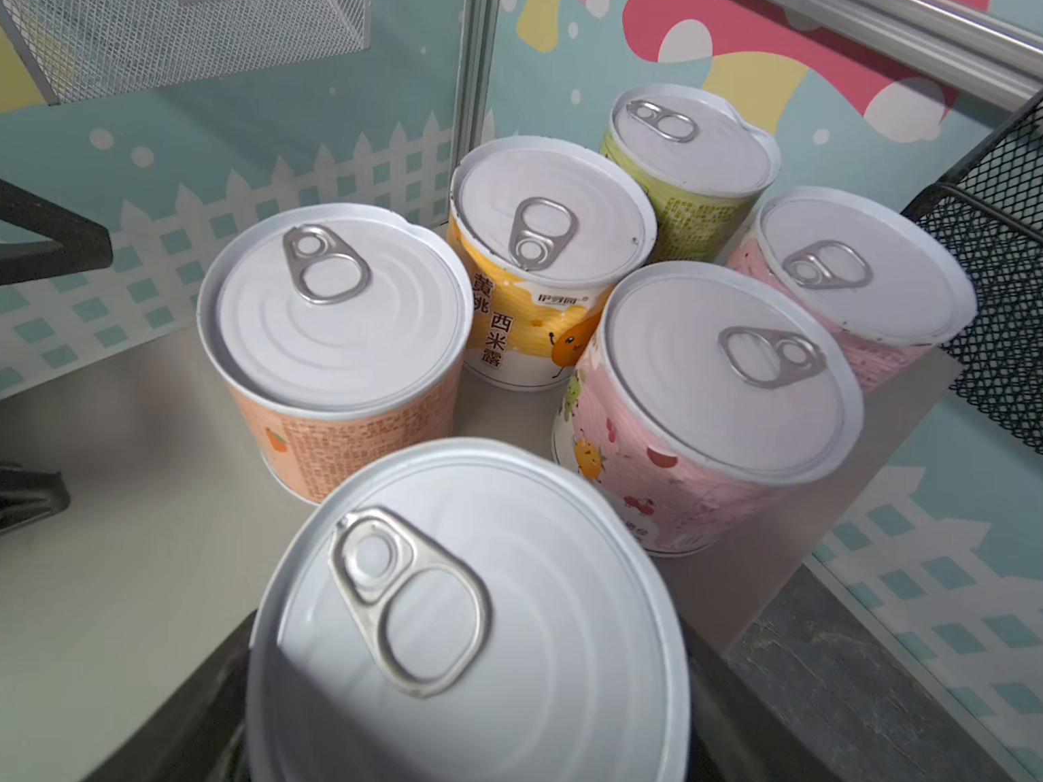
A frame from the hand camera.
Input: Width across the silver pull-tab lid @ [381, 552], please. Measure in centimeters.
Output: 2.2
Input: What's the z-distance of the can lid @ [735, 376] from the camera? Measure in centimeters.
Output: 13.3
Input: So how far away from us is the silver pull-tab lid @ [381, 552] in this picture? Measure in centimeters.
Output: 8.5
